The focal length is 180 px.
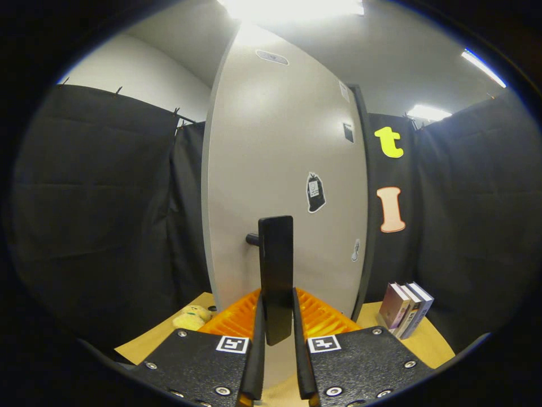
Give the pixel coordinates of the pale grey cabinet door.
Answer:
[284, 169]

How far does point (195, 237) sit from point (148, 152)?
2.292ft

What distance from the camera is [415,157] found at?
0.97 meters

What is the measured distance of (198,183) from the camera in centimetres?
111.6

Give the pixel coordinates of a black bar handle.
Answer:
(275, 277)

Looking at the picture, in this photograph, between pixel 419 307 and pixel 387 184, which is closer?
pixel 419 307

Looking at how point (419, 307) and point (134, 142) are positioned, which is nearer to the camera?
point (419, 307)

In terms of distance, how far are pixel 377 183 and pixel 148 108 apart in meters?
1.65

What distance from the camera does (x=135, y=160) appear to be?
865 millimetres

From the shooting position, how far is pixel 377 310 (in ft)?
2.04

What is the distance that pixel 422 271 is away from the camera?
2.608ft

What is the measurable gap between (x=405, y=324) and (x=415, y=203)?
34.49 inches

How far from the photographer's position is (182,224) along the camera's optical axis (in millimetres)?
1046

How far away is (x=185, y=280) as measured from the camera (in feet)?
3.20

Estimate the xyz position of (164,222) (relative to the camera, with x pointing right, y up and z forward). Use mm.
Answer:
(-669, -127, 1014)

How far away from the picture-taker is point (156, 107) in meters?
0.97

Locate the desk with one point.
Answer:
[428, 345]

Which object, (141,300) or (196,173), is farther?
(196,173)

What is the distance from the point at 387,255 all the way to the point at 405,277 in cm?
25.1

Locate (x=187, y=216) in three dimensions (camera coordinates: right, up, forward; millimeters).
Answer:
(-509, -88, 1049)
